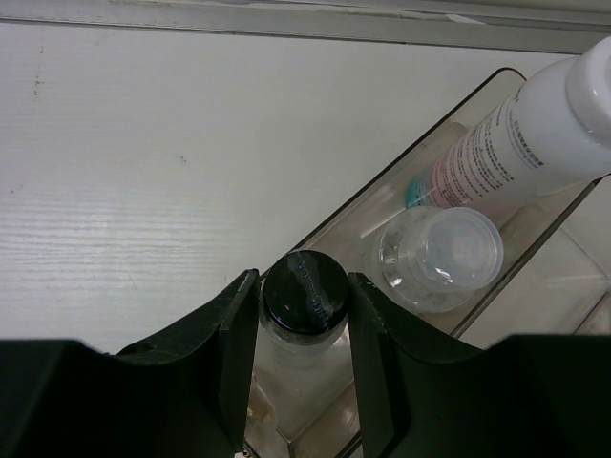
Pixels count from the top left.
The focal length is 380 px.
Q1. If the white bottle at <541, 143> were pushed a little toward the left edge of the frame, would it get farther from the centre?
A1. no

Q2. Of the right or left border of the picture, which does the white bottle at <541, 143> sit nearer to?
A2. right

